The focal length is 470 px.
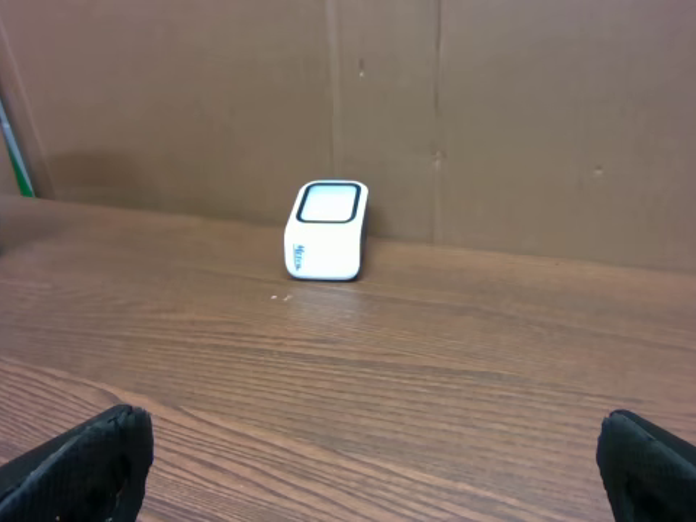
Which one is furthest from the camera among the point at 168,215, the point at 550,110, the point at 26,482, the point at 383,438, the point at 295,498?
the point at 168,215

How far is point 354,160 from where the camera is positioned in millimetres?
650

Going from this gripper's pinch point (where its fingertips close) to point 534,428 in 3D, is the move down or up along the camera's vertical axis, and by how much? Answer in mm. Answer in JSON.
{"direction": "down", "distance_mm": 87}

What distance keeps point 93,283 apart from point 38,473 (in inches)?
22.90

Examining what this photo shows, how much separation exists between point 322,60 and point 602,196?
15.23 inches

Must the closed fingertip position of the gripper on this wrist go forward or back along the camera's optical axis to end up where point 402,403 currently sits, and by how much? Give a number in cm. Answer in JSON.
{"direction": "forward", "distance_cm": 27.0}

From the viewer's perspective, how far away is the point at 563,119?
1.697ft

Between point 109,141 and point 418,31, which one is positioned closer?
point 418,31

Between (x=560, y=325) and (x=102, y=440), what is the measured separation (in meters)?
0.446

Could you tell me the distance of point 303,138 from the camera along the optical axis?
0.670 m

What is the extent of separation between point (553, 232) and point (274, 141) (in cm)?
40.6

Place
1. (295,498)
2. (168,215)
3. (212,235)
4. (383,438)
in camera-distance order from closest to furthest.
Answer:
(295,498) < (383,438) < (212,235) < (168,215)

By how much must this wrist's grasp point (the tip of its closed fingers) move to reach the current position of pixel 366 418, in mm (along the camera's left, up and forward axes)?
(-9, -84, 260)

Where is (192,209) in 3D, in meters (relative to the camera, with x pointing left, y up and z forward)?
(0.265, 0.088, 0.819)

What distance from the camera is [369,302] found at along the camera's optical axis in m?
0.511

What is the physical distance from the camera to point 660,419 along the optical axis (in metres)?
0.331

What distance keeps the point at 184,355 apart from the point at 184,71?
46.5 cm

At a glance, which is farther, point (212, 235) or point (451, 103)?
point (212, 235)

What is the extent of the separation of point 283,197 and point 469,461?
1.670 feet

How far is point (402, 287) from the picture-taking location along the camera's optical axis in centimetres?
53.5

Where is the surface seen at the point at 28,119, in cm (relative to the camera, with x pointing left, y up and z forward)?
(59.3, 26.3, 90.2)

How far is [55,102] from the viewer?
33.57 inches

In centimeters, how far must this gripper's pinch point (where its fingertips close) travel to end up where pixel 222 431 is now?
29.0

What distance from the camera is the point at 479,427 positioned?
13.30 inches

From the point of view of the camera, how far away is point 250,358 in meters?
0.430

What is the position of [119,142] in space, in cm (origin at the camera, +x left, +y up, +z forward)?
(39.1, 20.3, 82.7)

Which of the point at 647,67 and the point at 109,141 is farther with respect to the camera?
the point at 109,141
